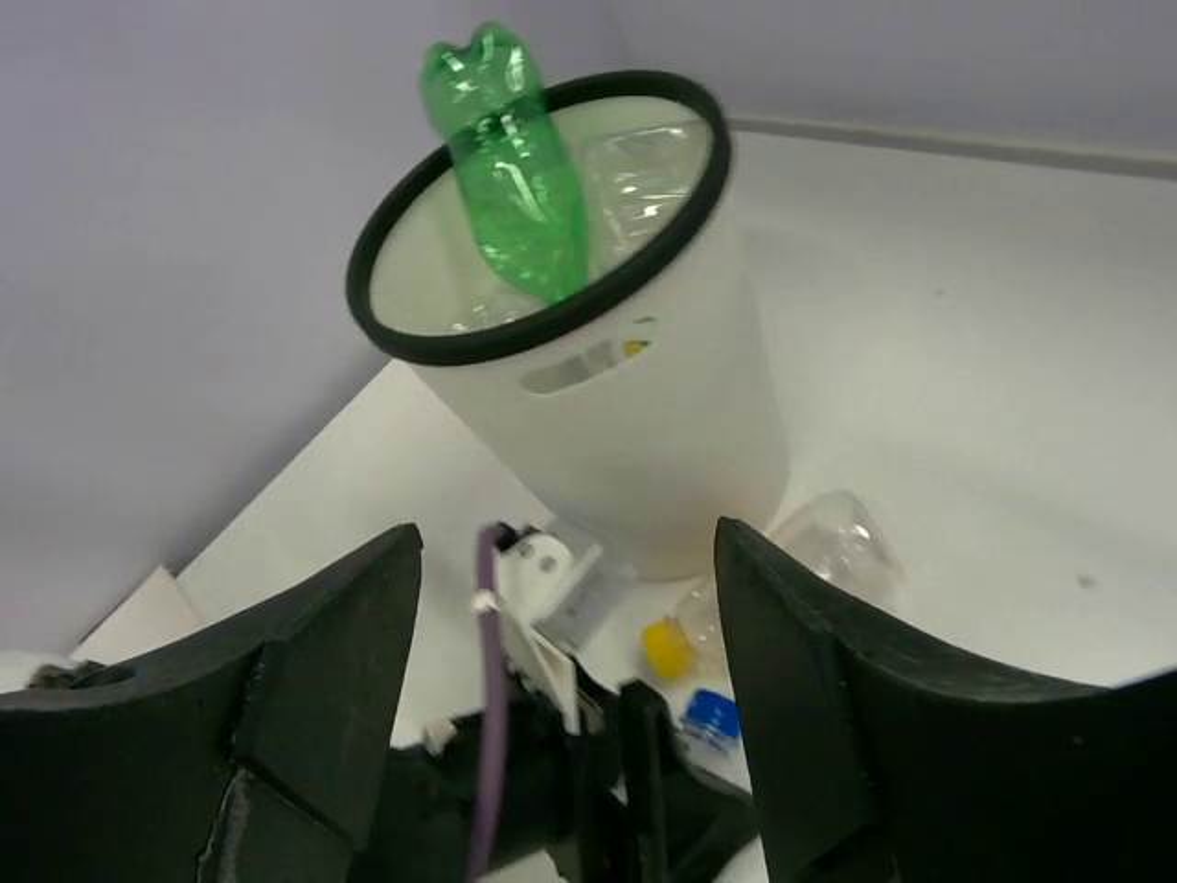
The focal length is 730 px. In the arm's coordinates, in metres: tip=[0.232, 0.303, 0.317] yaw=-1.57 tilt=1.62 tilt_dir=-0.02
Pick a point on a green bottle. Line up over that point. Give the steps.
Green bottle: pixel (480, 87)
Going straight down, the gripper lands at: (814, 867)
Gap right in the picture ~ -0.050 m
Gap up in the picture ~ 0.273 m
Picture right, in the arm's axes = (cos(yaw), sin(yaw)) = (cos(-1.57), sin(-1.57)) = (0.001, -1.000)
Picture up, in the arm's axes = (-sin(yaw), cos(yaw)) = (1.000, 0.001)
Move = gap right * picture right + gap up * picture up = -0.050 * (0.001, -1.000) + 0.273 * (1.000, 0.001) = (0.273, 0.050) m
New position = tip + move = (0.232, 0.303) + (0.273, 0.050) = (0.505, 0.353) m
Distance to move = sqrt(0.273**2 + 0.050**2) = 0.278 m
Lined up already (within 0.02 m)? 0.278 >= 0.02, so no
